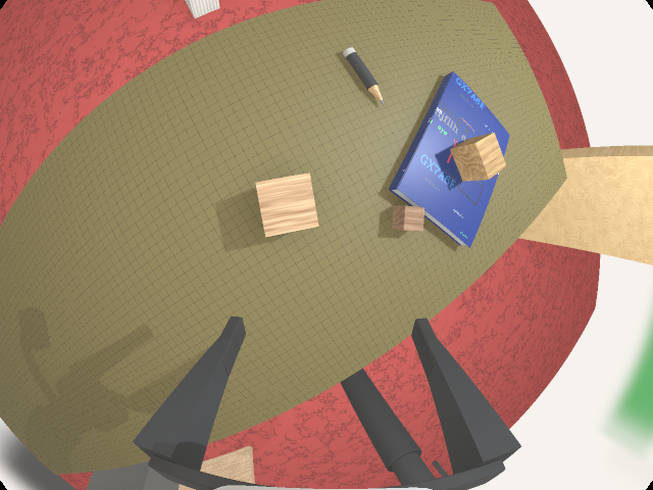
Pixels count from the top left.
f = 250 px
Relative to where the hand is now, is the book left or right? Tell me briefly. The book? right.
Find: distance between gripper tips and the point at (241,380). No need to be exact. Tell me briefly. Around 22 cm, I'd say.
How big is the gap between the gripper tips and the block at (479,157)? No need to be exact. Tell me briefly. 27 cm away.
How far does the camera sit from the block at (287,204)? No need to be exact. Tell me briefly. 22 cm.
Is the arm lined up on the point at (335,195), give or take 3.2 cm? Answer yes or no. No
